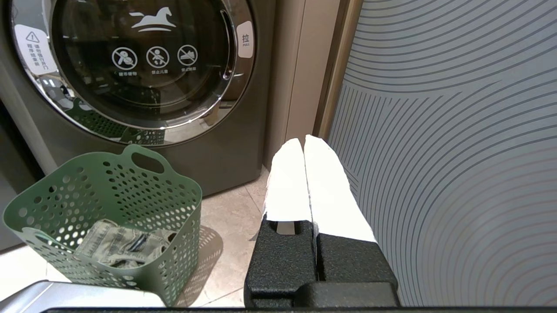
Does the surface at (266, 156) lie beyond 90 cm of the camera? yes
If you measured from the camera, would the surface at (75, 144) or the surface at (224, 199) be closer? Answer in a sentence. Of the surface at (75, 144) and the surface at (224, 199), nearest the camera position is the surface at (75, 144).
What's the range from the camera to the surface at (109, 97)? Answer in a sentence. Judging by eye, the surface at (109, 97) is 71.4 cm from the camera.
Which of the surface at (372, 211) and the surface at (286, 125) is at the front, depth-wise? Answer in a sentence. Of the surface at (372, 211) and the surface at (286, 125), the one in front from the camera's view is the surface at (372, 211).
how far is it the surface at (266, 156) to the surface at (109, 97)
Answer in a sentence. The distance from the surface at (266, 156) to the surface at (109, 97) is 62.3 cm.
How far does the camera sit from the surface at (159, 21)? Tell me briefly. The depth of the surface at (159, 21) is 67.2 cm.
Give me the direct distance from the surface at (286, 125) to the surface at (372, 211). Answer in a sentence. Measured point to point, the surface at (286, 125) and the surface at (372, 211) are 52.8 cm apart.
